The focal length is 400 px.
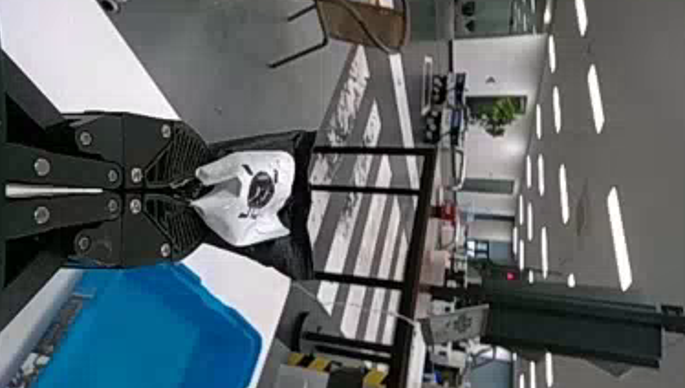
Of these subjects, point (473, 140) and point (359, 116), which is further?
point (473, 140)

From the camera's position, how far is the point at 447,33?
8.64m

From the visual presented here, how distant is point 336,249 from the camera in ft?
11.17

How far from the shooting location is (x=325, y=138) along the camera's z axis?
302.1 cm

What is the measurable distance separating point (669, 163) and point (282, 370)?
3.84m

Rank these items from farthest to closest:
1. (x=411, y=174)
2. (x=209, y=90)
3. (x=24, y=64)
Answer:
(x=411, y=174) > (x=209, y=90) > (x=24, y=64)

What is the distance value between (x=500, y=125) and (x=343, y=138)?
20.771ft

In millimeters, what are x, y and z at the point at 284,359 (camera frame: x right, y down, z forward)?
(-383, 1100, 2623)

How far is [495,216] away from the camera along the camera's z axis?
9.01m

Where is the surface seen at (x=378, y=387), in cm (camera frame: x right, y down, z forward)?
(22.0, 119.7, 245.2)

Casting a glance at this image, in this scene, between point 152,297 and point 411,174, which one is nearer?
point 152,297

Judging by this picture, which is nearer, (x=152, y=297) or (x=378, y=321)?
(x=152, y=297)

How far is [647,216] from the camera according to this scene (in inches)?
158.11

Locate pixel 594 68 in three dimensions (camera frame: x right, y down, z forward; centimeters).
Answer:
(363.9, -181.7, 569.6)

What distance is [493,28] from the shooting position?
8.48 meters

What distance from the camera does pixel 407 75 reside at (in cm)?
596.7

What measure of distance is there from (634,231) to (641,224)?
0.581 ft

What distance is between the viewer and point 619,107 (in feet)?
15.84

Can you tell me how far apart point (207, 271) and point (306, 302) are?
8.080 feet

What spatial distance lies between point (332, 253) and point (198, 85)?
1995 mm

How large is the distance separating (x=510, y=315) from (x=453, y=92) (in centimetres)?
739.2

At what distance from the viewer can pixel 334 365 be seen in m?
2.69

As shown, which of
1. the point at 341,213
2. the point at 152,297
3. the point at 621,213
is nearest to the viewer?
the point at 152,297
